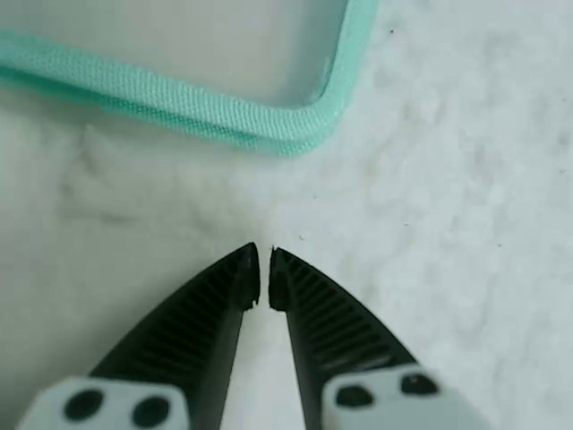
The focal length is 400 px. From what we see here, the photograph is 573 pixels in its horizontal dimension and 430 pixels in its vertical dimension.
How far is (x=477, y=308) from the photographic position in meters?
0.18

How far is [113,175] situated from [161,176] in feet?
0.06

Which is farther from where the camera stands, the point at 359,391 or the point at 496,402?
the point at 496,402

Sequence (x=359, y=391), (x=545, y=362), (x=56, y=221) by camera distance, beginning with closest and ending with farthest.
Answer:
1. (x=359, y=391)
2. (x=56, y=221)
3. (x=545, y=362)

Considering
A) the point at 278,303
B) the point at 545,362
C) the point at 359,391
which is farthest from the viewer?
the point at 545,362

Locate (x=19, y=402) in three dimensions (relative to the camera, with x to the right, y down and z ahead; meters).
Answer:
(-0.101, 0.069, 0.147)

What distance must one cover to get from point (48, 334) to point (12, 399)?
0.087 ft

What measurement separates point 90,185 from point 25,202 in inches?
0.94

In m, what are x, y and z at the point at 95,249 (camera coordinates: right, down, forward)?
(-0.077, 0.013, 0.157)

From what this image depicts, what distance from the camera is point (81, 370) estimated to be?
15.2 centimetres

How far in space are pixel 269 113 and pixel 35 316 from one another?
11.6 centimetres

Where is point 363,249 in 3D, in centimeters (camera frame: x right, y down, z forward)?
(3.0, 1.5, 17.9)

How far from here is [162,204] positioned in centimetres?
16.4

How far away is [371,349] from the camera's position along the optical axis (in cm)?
9.6

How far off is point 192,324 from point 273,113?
0.284ft

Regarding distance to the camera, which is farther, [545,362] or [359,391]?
[545,362]

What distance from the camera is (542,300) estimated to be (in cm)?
19.1

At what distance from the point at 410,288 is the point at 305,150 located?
0.254 feet

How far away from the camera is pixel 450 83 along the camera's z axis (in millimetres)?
192

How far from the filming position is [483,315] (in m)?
0.19

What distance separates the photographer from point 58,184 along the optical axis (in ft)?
0.52

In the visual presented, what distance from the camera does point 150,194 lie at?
163 millimetres

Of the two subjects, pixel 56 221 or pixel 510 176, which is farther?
pixel 510 176
